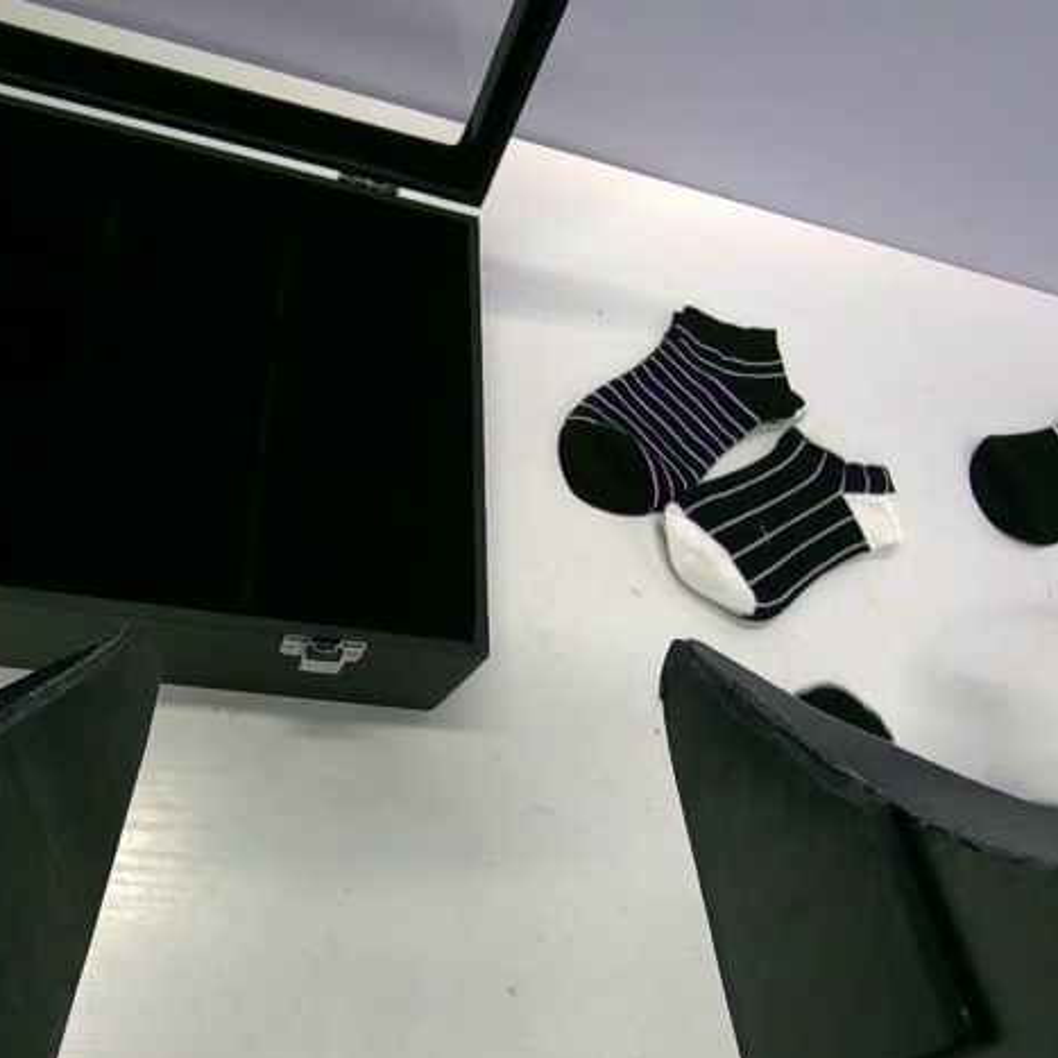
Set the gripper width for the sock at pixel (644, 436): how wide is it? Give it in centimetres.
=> 7.5 centimetres wide.
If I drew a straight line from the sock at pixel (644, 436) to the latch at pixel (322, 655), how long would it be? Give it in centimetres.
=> ~26.4 centimetres
